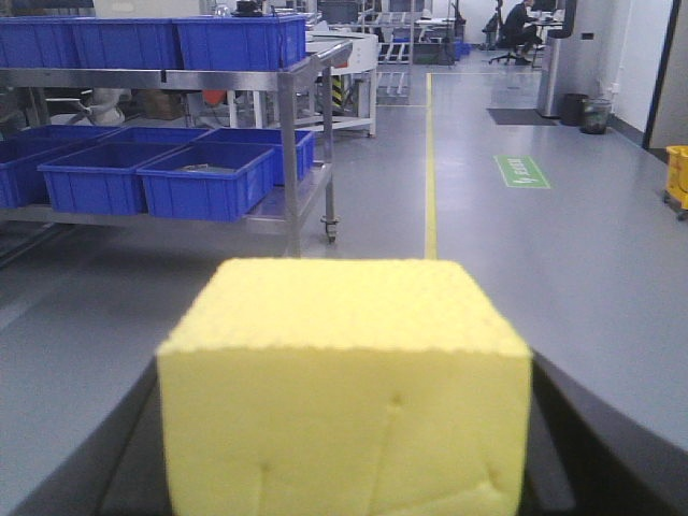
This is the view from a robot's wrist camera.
Input: Compare the depth of the yellow foam block seen at (344, 312) and the point at (140, 160); which is closer to the camera?
(a) the yellow foam block seen at (344, 312) (b) the point at (140, 160)
Output: a
Input: I want to know how far the yellow foam block seen at (344, 312) is from the point at (221, 461).
(a) 1.7 in (b) 1.1 in
Output: b
Input: How much distance separates the camera from the point at (619, 424)?
(a) 0.9 in (b) 5.9 in (c) 3.1 in (d) 1.7 in
Output: c
Input: Which is further off, the point at (44, 343) or the point at (204, 398)?
(a) the point at (204, 398) (b) the point at (44, 343)
Output: b
Input: Does the point at (221, 461) or the point at (65, 405) sit farther from the camera?
(a) the point at (65, 405) (b) the point at (221, 461)
Output: a
Input: Estimate the camera's range to the point at (192, 51).
(a) 111.9 in (b) 66.2 in (c) 39.2 in (d) 23.2 in
Output: b
